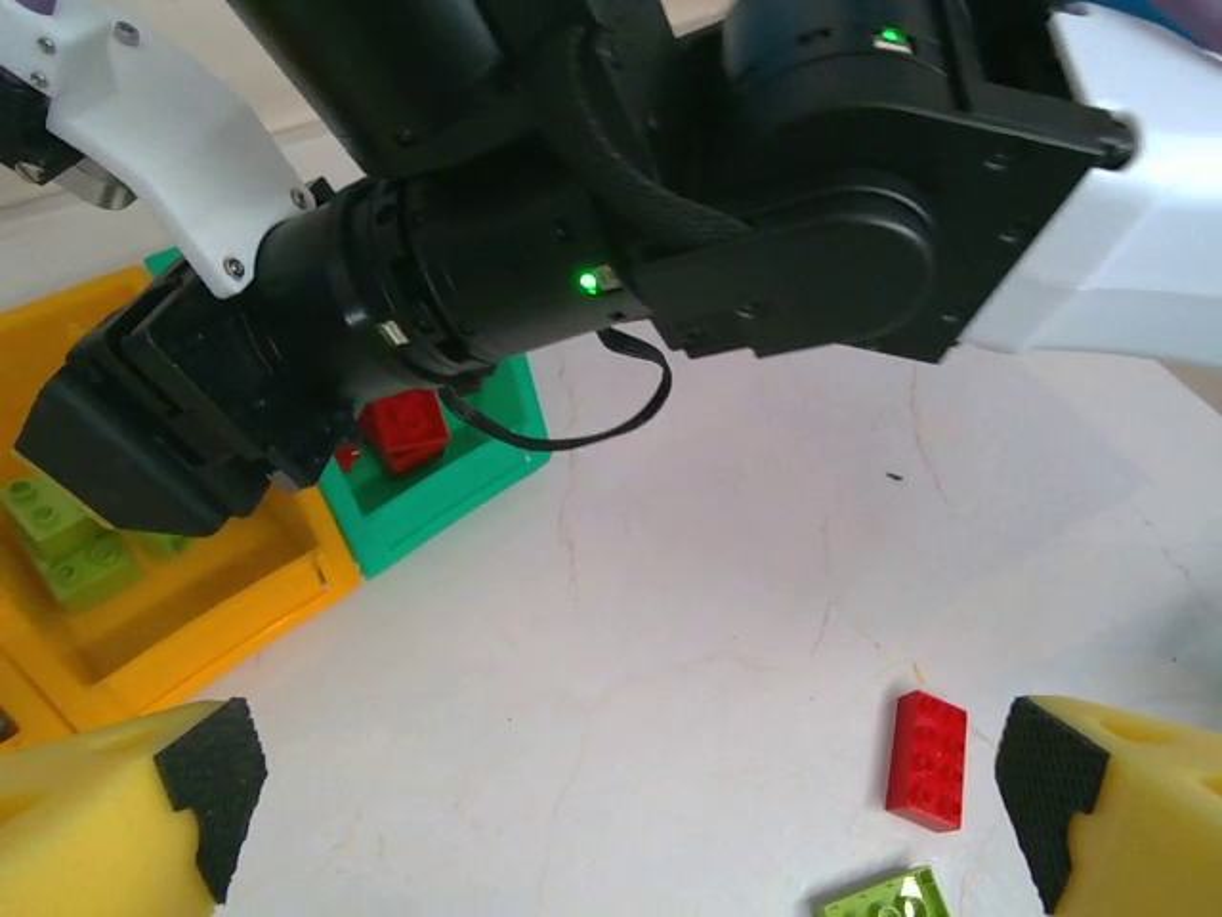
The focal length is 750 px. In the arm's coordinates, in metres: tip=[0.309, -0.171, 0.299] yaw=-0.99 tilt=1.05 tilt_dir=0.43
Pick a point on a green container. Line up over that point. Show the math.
Green container: at (428, 497)
Where the gripper would land: (461, 890)
Offset right in the picture ≈ -0.036 m
Offset up in the picture ≈ 0.165 m
Picture right, in the arm's axes = (cos(yaw), sin(yaw)) = (cos(-0.99), sin(-0.99)) = (0.549, -0.836)
Picture up, in the arm's axes = (-sin(yaw), cos(yaw)) = (0.836, 0.549)
Move = offset right · picture right + offset up · picture up = -0.036 · (0.549, -0.836) + 0.165 · (0.836, 0.549) = (0.118, 0.121) m
Target = tip + move = (0.309, -0.171) + (0.118, 0.121) = (0.427, -0.050) m
Length of the move = √(0.118² + 0.121²) = 0.169 m
Already lined up (within 0.02 m)? 0.169 ≥ 0.02, so no
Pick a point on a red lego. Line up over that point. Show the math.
Red lego: at (405, 425)
Where the gripper would land: (461, 890)
Offset right in the picture ≈ -0.053 m
Offset up in the picture ≈ 0.205 m
Picture right, in the arm's axes = (cos(yaw), sin(yaw)) = (cos(-0.99), sin(-0.99)) = (0.549, -0.836)
Picture up, in the arm's axes = (-sin(yaw), cos(yaw)) = (0.836, 0.549)
Move = offset right · picture right + offset up · picture up = -0.053 · (0.549, -0.836) + 0.205 · (0.836, 0.549) = (0.142, 0.157) m
Target = tip + move = (0.309, -0.171) + (0.142, 0.157) = (0.451, -0.014) m
Length of the move = √(0.142² + 0.157²) = 0.212 m
Already lined up (within 0.02 m)? 0.212 ≥ 0.02, so no
